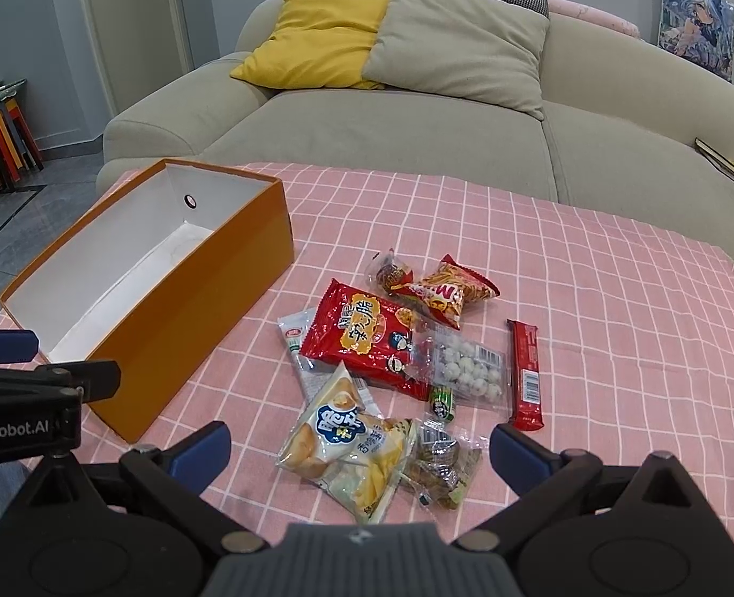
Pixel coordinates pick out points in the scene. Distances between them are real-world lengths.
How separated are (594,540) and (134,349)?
34.4 centimetres

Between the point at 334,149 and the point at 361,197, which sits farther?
the point at 334,149

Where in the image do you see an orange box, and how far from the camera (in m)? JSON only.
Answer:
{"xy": [190, 312], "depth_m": 0.352}

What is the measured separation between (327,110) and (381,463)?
795 mm

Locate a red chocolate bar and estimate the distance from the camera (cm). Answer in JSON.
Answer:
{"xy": [525, 374], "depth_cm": 35.8}

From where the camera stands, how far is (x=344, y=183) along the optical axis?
2.043ft

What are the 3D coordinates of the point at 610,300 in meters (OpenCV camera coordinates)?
(0.310, -0.004, 0.443)

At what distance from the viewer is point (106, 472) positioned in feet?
0.242

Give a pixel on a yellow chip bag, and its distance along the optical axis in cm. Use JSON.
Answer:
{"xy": [345, 442], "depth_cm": 28.3}

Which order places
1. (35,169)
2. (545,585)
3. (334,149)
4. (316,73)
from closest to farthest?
(545,585) < (334,149) < (316,73) < (35,169)

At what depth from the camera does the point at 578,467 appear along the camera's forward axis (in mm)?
76

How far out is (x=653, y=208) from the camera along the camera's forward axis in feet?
2.010

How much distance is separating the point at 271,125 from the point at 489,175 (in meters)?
0.483

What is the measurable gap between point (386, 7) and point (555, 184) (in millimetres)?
716

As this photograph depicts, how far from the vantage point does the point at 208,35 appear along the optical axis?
228.7cm

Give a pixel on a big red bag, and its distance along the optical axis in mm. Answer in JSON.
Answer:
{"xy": [361, 331], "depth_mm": 365}

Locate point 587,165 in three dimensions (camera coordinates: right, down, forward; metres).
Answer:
(0.449, -0.281, 0.702)

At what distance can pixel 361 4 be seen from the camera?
92.6cm

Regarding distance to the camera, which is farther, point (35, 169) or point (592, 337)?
point (35, 169)

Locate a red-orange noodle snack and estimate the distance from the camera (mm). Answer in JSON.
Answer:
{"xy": [448, 290], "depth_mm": 390}

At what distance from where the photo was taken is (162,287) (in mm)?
311

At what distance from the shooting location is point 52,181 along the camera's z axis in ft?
5.643
